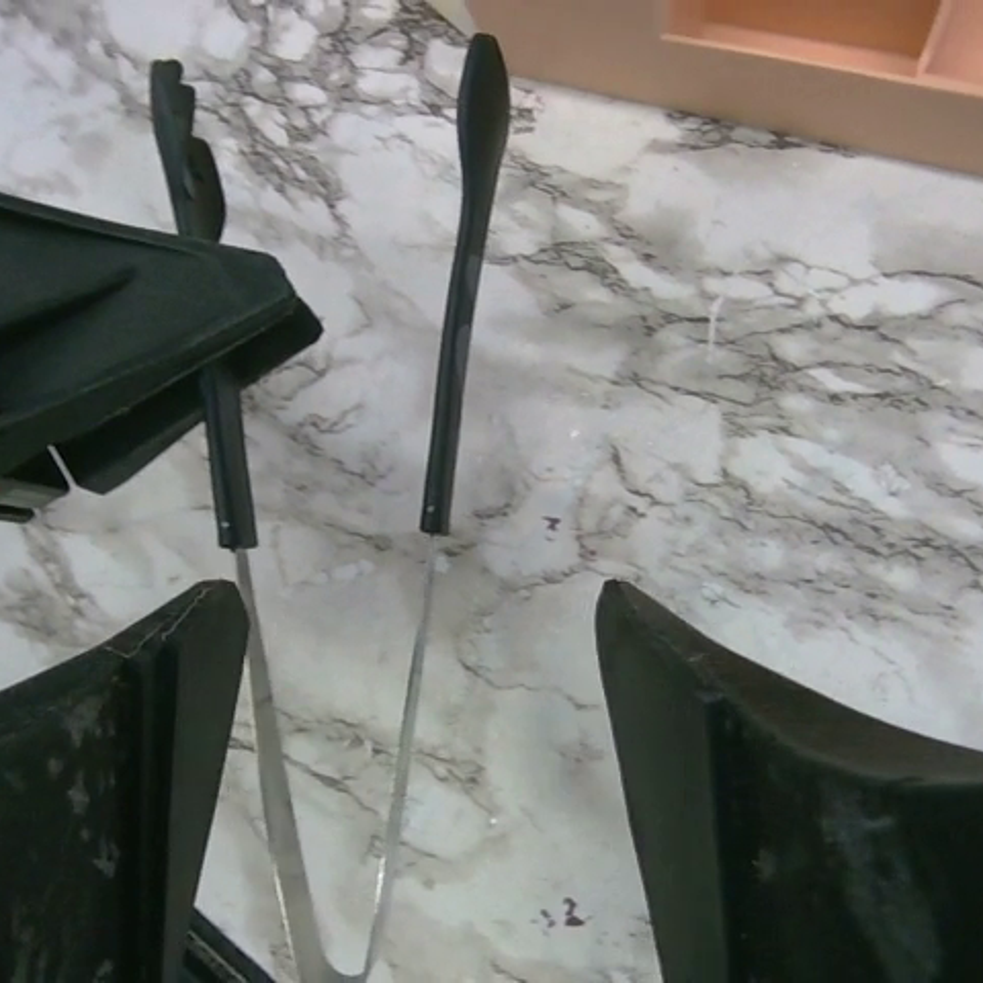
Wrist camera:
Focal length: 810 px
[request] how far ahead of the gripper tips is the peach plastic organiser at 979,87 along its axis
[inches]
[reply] 6.3 in more.
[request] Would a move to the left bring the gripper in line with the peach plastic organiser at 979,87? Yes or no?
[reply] no
